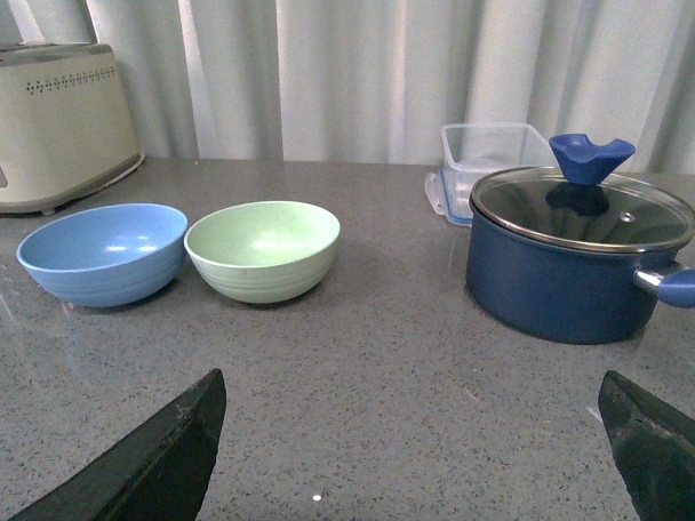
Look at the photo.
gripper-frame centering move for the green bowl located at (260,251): 5 inches left / 5 inches down.
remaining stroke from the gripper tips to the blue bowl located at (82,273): 9 inches.
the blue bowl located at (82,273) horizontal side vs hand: Left.
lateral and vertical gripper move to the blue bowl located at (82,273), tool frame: 9 inches left / 4 inches down.
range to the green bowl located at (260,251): 18 inches.
